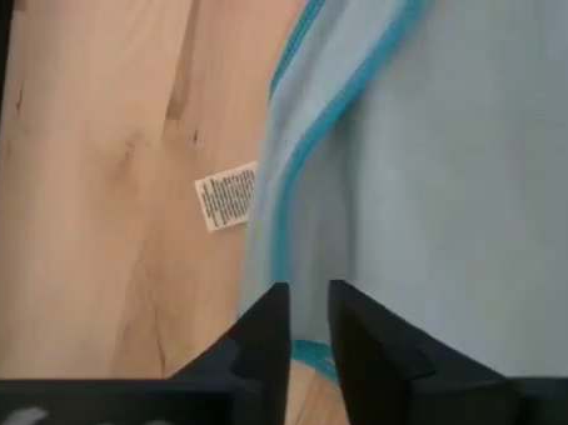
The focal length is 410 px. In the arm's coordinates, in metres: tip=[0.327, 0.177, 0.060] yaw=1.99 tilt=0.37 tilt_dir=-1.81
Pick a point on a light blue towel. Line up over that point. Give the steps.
Light blue towel: at (461, 189)
Going straight down, the gripper lands at: (338, 257)
Error right in the image ~ 0.045 m
Error up in the image ~ 0.028 m
Image right, in the arm's axes = (cos(yaw), sin(yaw)) = (cos(1.99), sin(1.99)) = (-0.407, 0.913)
Image up, in the arm's axes = (-sin(yaw), cos(yaw)) = (-0.913, -0.407)
Move = error right * image right + error up * image up = 0.045 * (-0.407, 0.913) + 0.028 * (-0.913, -0.407) = (-0.044, 0.030) m
New position = tip + move = (0.327, 0.177) + (-0.044, 0.030) = (0.283, 0.207) m
Distance to move = sqrt((-0.044)**2 + 0.030**2) = 0.053 m
Lined up to begin with (within 0.02 m)? 0.053 >= 0.02, so no
